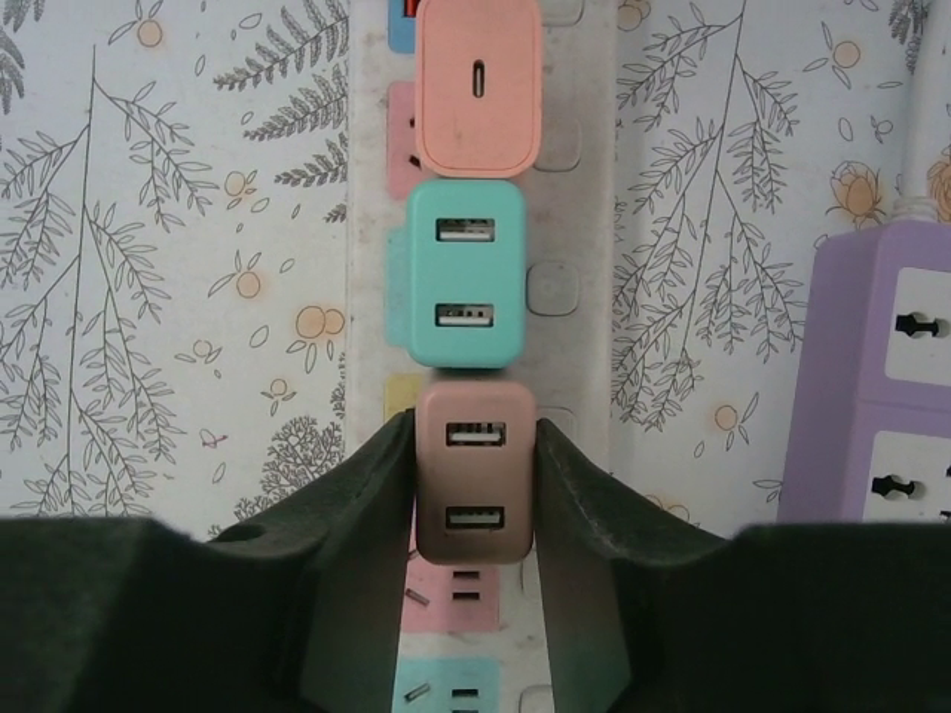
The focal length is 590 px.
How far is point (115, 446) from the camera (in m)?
0.196
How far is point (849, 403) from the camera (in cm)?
17.8
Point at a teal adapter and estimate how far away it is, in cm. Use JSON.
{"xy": [456, 253], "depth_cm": 12.3}
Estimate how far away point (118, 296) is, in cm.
19.4
